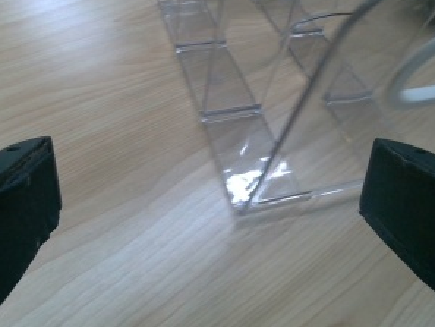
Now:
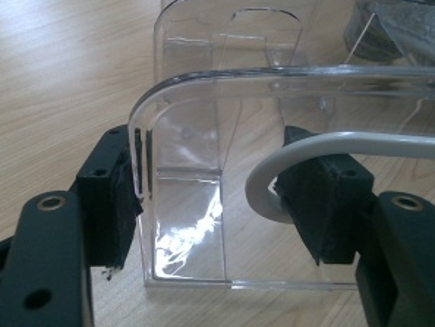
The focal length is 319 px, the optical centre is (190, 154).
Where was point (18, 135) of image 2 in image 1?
[53, 120]
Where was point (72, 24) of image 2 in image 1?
[106, 2]
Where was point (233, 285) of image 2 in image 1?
moved
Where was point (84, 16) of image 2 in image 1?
out of view
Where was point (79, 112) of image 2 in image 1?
[115, 98]
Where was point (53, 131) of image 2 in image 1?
[89, 117]
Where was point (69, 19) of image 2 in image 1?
out of view
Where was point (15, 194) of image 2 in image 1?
hidden
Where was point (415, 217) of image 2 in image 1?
on the gripper
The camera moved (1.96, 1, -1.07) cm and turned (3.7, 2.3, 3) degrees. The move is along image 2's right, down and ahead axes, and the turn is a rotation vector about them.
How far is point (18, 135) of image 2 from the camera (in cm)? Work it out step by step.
In image 1: (53, 120)
Lens distortion: small
Corrected for the turn = (53, 120) rotated by (-3.7, -2.3, -3) degrees = (37, 148)
Parallax in x = 37 - 18 = 19 px
Pixels from centre = 37 - 190 = -153 px
Depth = (focal length * move right - pixels from centre * move ahead) / parallax = (319 * 1.96 - (-153) * (-1.07)) / 19 = (625.24 - 163.71) / 19 = 461.53 / 19 = 24.3 cm
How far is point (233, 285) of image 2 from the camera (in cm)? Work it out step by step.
In image 1: it moved, so can't triangulate
Depth ≈ 18.0 cm
